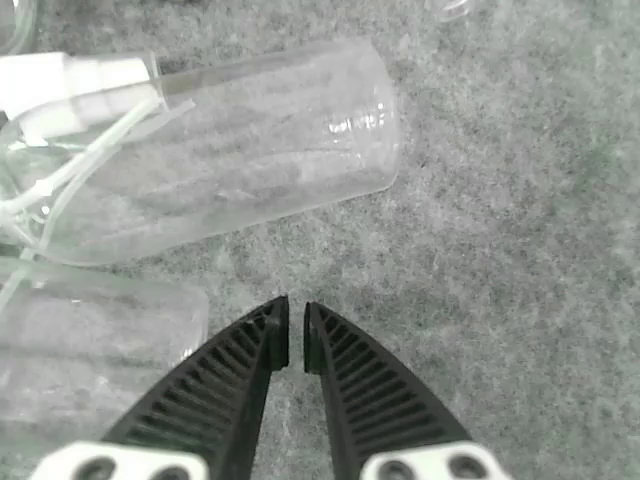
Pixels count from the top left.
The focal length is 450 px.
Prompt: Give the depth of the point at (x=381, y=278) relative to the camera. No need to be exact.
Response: 14cm

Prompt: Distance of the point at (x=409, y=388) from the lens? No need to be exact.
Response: 10cm

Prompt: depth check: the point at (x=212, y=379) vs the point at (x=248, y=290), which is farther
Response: the point at (x=248, y=290)

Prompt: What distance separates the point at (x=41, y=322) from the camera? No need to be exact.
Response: 13cm

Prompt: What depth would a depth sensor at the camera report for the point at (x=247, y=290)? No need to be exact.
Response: 14cm

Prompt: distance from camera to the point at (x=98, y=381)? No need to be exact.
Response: 13cm

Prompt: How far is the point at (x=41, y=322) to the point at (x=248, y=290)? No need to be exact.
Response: 6cm

